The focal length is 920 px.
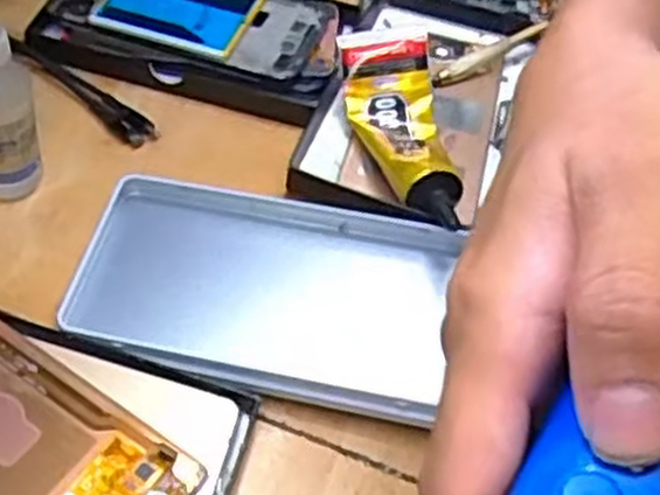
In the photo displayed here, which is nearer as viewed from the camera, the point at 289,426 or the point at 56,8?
the point at 289,426

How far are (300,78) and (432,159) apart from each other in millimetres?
101

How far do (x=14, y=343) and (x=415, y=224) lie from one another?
193 millimetres

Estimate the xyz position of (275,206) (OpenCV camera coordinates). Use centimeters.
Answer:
(-2.7, -2.0, 44.2)

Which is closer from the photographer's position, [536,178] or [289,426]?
[536,178]

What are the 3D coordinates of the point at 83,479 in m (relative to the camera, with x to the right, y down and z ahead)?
(-0.092, 0.087, 0.334)

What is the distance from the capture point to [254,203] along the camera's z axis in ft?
1.46

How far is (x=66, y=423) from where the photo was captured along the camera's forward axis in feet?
1.14

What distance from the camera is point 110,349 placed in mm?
374

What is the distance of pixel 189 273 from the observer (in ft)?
1.41

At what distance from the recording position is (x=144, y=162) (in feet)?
1.55

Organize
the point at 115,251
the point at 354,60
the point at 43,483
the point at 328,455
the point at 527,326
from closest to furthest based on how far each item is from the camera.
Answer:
the point at 527,326, the point at 43,483, the point at 328,455, the point at 115,251, the point at 354,60

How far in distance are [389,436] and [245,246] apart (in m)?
0.12

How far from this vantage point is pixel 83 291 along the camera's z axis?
0.41 m

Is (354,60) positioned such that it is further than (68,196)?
Yes

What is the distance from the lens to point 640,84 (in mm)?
231

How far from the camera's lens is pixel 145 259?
0.43 meters

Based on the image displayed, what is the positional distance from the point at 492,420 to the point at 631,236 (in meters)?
0.05

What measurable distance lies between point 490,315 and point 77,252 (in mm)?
263

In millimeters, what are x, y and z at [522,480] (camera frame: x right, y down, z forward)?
(42, 52, 214)

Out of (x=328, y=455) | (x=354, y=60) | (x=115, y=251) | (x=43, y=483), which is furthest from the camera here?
(x=354, y=60)

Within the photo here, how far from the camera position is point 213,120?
0.50 meters

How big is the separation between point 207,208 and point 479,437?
259 mm
